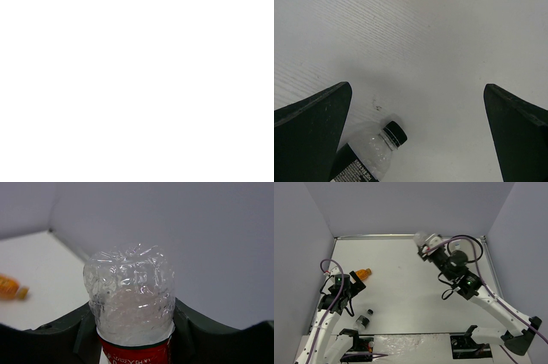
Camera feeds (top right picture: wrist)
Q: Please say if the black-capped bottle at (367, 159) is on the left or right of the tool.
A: left
